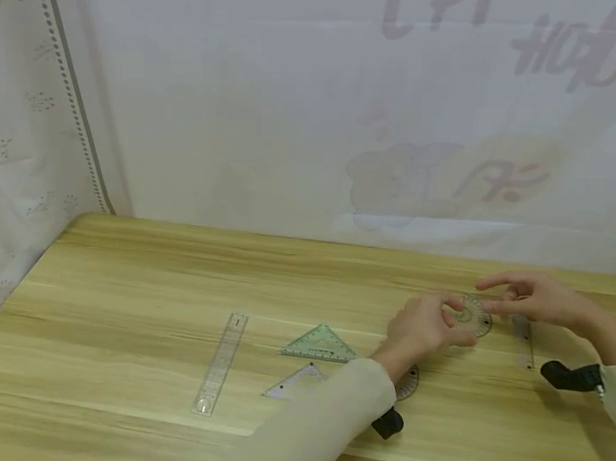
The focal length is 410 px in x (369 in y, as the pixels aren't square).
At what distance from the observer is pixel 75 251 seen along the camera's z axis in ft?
2.063

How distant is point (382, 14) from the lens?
0.443 meters

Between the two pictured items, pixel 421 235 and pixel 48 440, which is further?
pixel 421 235

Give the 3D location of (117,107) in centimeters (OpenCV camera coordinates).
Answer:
(-26.1, -18.8, 53.1)

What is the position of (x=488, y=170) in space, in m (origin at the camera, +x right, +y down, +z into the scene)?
(0.256, -0.095, 0.609)

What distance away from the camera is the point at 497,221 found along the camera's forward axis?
26.36 inches

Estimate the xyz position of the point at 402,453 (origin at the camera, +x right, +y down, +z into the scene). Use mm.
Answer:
(102, 273, 464)

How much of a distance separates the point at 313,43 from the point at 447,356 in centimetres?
46.7

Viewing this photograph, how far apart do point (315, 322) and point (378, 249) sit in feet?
0.622

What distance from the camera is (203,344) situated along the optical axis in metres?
0.541

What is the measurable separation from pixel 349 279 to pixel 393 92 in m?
0.312

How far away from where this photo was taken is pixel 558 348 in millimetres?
597

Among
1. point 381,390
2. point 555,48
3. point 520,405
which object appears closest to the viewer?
point 381,390

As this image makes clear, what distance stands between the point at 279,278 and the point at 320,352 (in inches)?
5.61

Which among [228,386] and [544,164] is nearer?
[228,386]

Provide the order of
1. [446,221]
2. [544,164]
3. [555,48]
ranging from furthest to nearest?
[446,221], [544,164], [555,48]

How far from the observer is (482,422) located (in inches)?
20.09

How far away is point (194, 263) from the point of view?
2.122 feet

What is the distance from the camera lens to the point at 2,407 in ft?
1.477

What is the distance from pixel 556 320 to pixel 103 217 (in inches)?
27.28

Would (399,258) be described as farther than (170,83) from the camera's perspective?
Yes

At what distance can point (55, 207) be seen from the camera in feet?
2.027

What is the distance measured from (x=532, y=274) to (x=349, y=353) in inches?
11.31
